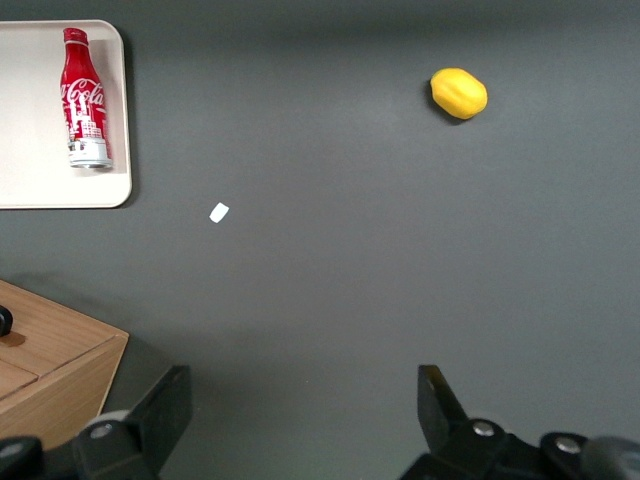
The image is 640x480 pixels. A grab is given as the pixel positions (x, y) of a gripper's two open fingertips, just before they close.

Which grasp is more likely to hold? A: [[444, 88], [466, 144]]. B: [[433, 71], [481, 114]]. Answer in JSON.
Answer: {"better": "B", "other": "finger_hits_object"}

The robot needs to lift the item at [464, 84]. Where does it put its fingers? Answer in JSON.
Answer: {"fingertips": [[430, 74], [481, 113]]}

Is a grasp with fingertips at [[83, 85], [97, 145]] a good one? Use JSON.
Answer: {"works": false, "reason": "too_narrow"}

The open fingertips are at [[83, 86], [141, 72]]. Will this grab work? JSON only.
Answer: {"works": false, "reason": "finger_hits_object"}

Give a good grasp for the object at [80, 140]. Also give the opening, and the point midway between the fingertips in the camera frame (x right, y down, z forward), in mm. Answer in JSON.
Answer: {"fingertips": [[60, 105], [117, 86]], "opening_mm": 88, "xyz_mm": [-340, -208, 550]}

